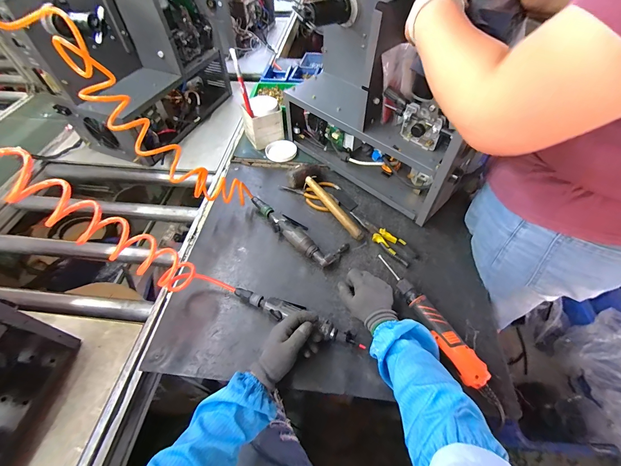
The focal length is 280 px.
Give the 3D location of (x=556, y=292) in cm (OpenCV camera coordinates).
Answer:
(44.7, 10.8, 51.2)

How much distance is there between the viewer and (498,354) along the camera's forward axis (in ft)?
1.782

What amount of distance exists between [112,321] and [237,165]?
1.794ft

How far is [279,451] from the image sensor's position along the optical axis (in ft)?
1.871

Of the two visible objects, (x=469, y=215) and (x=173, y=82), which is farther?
(x=173, y=82)

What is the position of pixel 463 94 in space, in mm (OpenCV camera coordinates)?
(180, -163, 332)

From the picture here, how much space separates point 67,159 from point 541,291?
1.421 meters

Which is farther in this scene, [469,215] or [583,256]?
[469,215]

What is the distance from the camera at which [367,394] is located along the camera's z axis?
508mm

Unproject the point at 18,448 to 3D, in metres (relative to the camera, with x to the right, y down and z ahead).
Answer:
(-0.501, 0.369, 0.483)

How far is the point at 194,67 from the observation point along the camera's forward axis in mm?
1005

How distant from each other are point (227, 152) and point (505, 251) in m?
0.848

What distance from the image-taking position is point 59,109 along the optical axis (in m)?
0.856

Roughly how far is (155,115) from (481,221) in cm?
103.7

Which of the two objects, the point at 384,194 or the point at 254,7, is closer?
the point at 384,194

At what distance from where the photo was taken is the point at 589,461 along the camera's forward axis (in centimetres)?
102.8

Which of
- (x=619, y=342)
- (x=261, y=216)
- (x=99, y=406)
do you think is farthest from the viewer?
(x=619, y=342)

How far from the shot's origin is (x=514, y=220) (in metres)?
0.499

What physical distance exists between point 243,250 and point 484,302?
569 mm

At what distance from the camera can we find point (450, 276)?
64.7cm

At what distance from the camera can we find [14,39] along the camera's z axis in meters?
0.707

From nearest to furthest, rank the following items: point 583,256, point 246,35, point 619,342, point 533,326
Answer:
point 583,256 → point 619,342 → point 533,326 → point 246,35

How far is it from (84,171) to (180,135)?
0.383 meters
